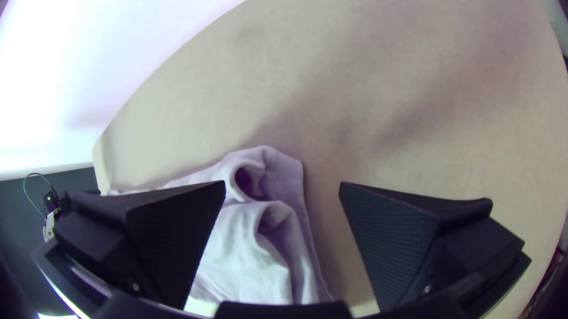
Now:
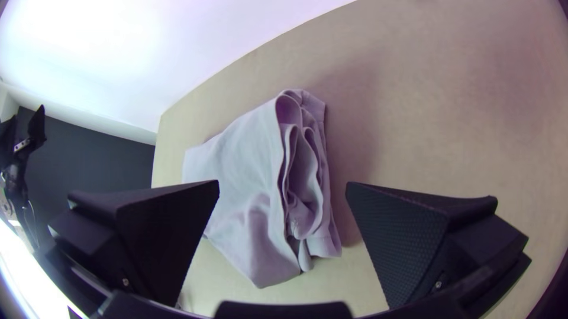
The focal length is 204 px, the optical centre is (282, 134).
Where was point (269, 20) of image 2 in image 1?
[124, 78]
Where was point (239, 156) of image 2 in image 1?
hidden
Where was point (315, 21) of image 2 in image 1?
[155, 75]
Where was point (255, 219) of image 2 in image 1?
hidden
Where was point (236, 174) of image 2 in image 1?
hidden
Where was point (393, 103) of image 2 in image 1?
hidden
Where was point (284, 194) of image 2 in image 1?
hidden
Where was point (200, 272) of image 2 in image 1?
hidden
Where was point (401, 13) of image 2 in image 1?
[218, 64]
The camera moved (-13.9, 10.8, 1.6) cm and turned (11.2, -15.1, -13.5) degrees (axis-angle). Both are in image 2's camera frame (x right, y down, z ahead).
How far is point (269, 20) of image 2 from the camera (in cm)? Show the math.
Match in image 1: (124, 78)
Lens distortion: too large to triangulate
Estimated depth ~ 30.7 cm
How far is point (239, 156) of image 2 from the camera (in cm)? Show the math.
Match in image 1: hidden, so can't triangulate
Estimated depth ~ 20.4 cm
